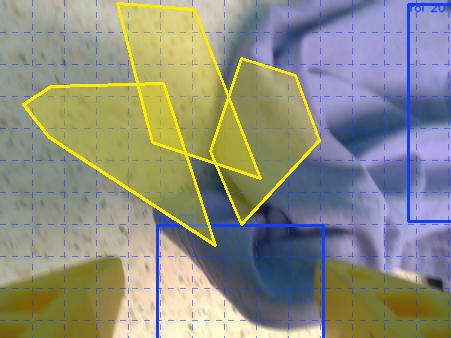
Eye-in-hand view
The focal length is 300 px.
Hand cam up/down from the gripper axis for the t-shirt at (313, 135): Up.
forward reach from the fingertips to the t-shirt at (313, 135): 6.2 centimetres.
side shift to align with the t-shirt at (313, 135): Right: 4.4 centimetres.
